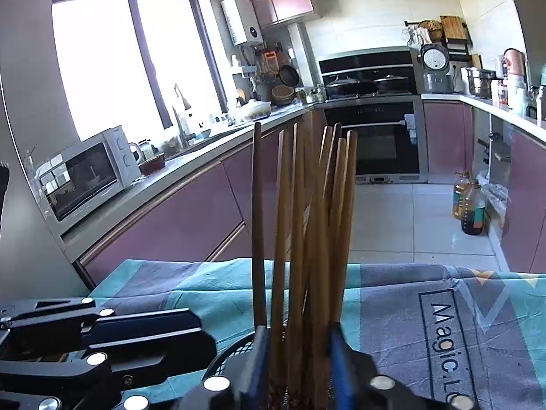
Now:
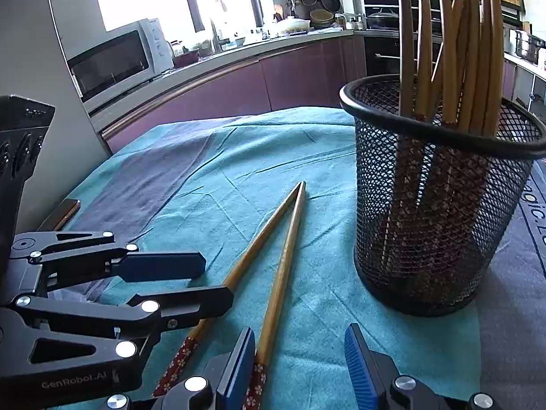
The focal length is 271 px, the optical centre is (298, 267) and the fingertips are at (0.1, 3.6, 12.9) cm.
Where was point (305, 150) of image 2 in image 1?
[234, 326]
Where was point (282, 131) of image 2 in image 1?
[217, 301]
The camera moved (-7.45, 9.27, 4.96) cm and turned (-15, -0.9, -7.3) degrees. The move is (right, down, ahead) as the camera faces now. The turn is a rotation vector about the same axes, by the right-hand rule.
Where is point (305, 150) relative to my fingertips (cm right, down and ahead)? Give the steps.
Match in image 1: (234, 326)
Lens distortion: too large to triangulate
Depth by eye ≈ 24.6 cm
Right of the camera ≈ 0.7 cm
Down from the camera ≈ -11.4 cm
From the fingertips = (right, down, depth) - fingertips = (0.7, -11.4, 24.6) - (0.1, 3.6, 12.9) = (0.6, -15.0, 11.7) cm
Would closing now pinch that exact spot? no
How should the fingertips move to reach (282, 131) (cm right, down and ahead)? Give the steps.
Match in image 1: (217, 301)
Lens distortion: too large to triangulate
Depth by eye ≈ 26.7 cm
Right of the camera ≈ -1.8 cm
Down from the camera ≈ -14.8 cm
From the fingertips = (right, down, depth) - fingertips = (-1.8, -14.8, 26.7) - (0.1, 3.6, 12.9) = (-1.9, -18.4, 13.8) cm
Would closing now pinch that exact spot? no
